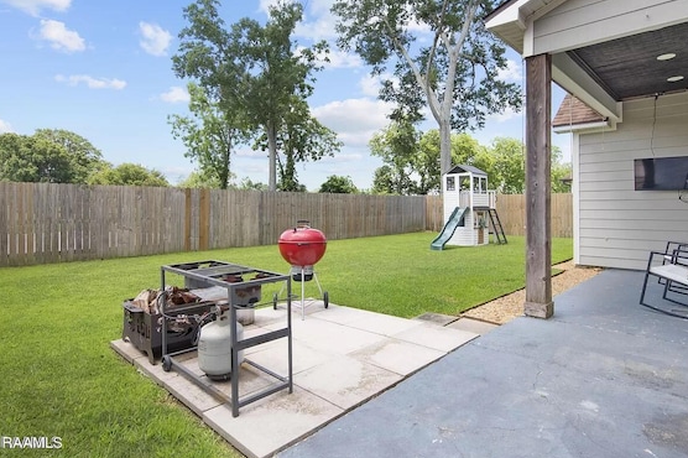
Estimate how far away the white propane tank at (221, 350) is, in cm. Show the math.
Endpoints: (227, 312), (205, 375)
Actual size ≈ 39.7 cm
Apparent size = √((227 - 205)² + (375 - 312)²) = 67 px
Focal length ≈ 400 px
Depth = focal length · actual size / apparent size = 400 · 39.7 / 67 = 237.0 cm
